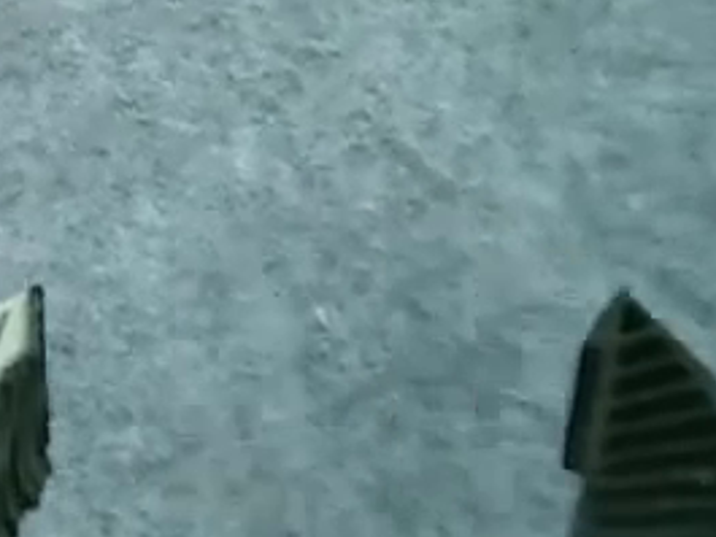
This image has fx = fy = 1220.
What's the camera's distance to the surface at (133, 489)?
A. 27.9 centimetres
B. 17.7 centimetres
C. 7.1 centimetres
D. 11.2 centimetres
B
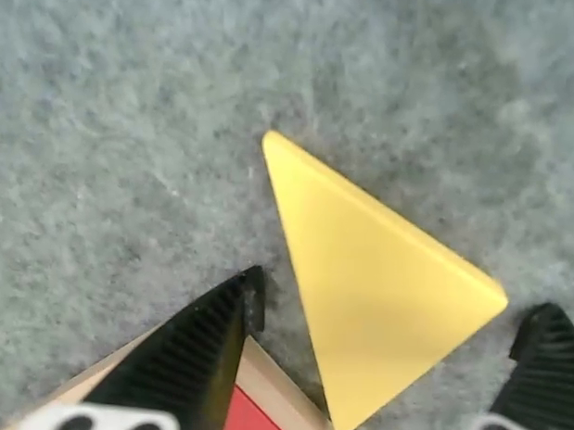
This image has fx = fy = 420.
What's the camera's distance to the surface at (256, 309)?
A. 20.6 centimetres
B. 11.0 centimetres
B
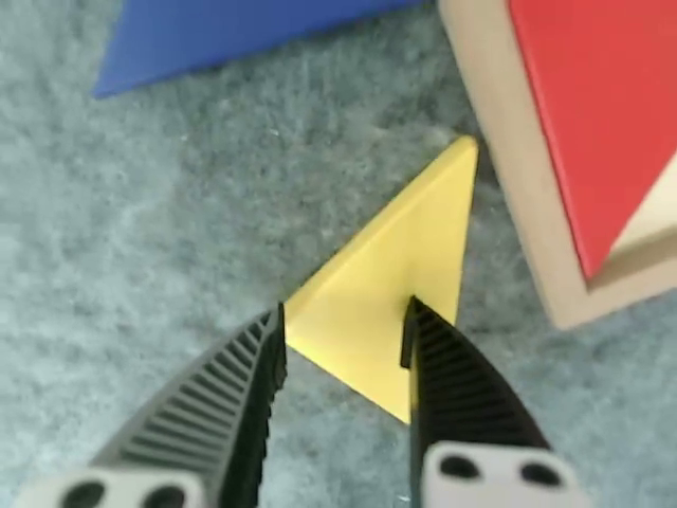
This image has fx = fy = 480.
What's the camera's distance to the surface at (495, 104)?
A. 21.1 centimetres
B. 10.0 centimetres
B
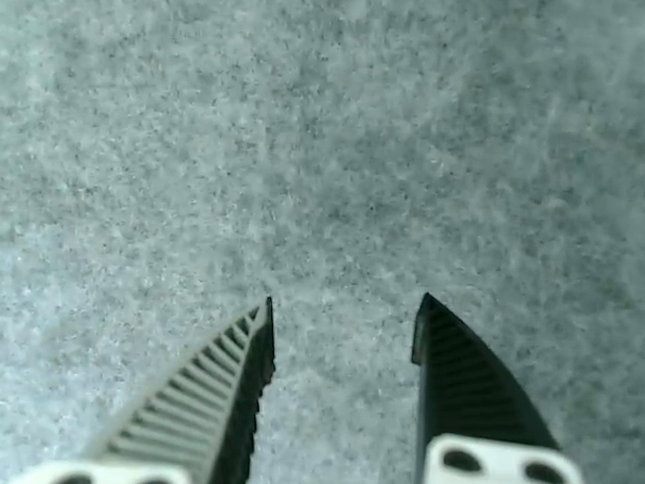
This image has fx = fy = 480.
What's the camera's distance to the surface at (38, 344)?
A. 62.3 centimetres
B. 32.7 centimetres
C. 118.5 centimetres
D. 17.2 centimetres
D
